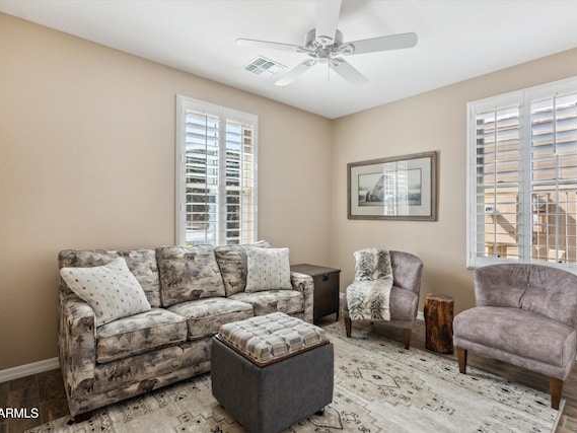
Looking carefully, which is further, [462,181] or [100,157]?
[462,181]

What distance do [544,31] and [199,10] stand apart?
290cm

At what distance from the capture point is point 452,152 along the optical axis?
151 inches

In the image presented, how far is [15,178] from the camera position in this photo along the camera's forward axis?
2.58 m

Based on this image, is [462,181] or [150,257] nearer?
[150,257]

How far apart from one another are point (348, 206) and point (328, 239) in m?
0.65

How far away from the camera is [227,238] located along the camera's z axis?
3.86m

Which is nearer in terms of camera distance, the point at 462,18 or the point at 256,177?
the point at 462,18

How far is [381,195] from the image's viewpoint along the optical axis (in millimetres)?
4537

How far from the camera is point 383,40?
2315 millimetres

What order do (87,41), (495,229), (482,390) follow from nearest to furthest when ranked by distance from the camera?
(482,390) < (87,41) < (495,229)

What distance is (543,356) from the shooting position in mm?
2247

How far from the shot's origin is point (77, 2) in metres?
2.43

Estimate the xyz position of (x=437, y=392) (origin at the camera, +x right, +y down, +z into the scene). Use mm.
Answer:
(1116, 1320, 2393)

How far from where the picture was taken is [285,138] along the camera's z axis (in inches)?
179

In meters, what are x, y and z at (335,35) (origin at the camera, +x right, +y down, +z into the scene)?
(0.36, -1.38, 2.44)

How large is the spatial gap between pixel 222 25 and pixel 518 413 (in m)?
3.64

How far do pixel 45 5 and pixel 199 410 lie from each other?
320 cm

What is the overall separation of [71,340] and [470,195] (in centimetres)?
396

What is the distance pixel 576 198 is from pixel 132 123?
4315 millimetres

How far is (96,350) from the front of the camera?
2.09 metres

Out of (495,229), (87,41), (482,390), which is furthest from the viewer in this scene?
(495,229)

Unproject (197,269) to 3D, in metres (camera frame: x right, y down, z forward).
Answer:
(-0.89, 0.52, 3.15)
